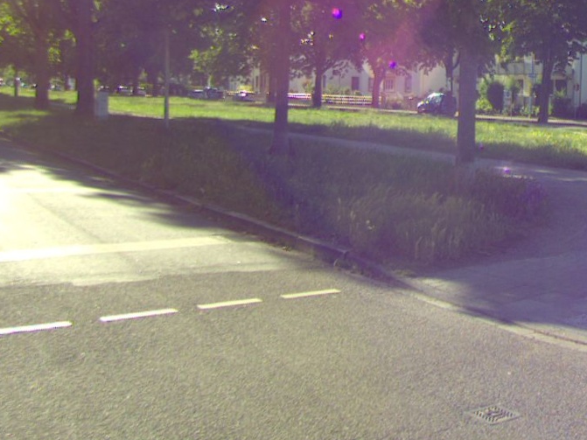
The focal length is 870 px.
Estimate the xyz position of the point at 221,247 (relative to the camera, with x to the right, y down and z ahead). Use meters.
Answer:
(-0.69, 0.25, 9.21)

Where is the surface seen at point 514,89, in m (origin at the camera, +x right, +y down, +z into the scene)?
(17.07, -9.60, 65.13)

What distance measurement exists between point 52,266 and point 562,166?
1015 centimetres

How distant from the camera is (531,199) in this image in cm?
998

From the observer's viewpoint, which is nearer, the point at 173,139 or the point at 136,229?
the point at 136,229

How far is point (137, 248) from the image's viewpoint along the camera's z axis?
9016 millimetres

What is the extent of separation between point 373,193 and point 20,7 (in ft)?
117

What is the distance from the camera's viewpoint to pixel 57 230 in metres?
10.0

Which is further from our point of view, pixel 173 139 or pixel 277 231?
pixel 173 139

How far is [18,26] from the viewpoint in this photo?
153ft

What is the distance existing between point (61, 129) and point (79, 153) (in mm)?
6037

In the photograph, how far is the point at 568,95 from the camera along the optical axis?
2581 inches

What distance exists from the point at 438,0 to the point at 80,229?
148 ft

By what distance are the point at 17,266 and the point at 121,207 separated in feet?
12.9

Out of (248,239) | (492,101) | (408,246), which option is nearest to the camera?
(408,246)

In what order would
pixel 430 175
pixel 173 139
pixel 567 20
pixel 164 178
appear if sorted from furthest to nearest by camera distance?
pixel 567 20 > pixel 173 139 > pixel 164 178 > pixel 430 175

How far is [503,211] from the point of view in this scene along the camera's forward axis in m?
9.85

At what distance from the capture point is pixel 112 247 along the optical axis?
9.07 m

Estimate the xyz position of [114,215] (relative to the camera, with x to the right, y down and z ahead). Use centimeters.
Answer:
(-214, -9, 1130)

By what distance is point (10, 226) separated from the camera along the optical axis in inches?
398

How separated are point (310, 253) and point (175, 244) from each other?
1.37 metres

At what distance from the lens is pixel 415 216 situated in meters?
8.68

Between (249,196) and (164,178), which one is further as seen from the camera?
(164,178)
